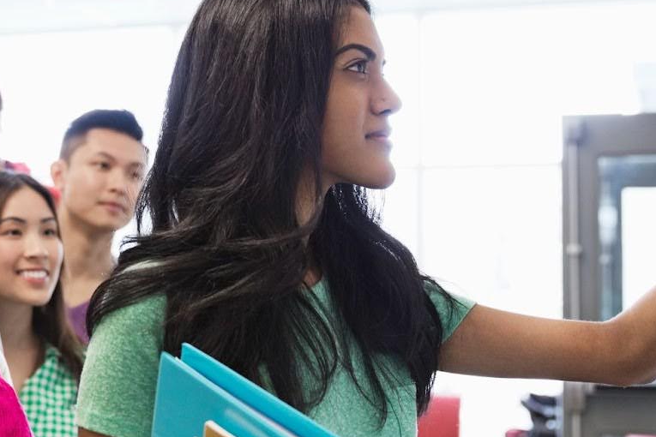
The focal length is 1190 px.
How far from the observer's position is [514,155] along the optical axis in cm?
743

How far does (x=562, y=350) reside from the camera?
1.31 m

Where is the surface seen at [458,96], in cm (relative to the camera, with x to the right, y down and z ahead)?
(82, -77, 755)

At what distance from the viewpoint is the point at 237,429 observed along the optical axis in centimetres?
88

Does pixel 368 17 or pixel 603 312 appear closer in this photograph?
pixel 368 17

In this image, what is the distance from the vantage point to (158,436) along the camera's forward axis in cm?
98

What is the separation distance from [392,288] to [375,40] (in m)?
0.26

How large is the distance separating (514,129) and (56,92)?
121 inches

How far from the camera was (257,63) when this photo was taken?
116 cm

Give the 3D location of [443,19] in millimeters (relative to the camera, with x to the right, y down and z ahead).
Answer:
(726, -1253, 7510)

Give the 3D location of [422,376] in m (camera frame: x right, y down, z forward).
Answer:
(0.10, 0.17, 1.27)

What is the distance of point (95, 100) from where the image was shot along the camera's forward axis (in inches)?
315

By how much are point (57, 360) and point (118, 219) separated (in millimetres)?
543

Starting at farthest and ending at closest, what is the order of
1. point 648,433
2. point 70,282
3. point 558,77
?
point 558,77
point 648,433
point 70,282

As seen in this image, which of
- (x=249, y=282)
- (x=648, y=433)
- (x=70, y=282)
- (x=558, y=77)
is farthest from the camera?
(x=558, y=77)

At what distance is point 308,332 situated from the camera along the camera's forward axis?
116 cm

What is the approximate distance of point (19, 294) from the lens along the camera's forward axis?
2279 millimetres

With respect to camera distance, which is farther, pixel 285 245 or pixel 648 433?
pixel 648 433

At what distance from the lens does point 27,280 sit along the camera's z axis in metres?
2.28

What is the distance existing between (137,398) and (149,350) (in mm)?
45

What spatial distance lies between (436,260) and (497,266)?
1.33ft

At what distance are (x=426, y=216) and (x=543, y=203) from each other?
2.41ft

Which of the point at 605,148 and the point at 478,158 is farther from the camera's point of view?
the point at 478,158
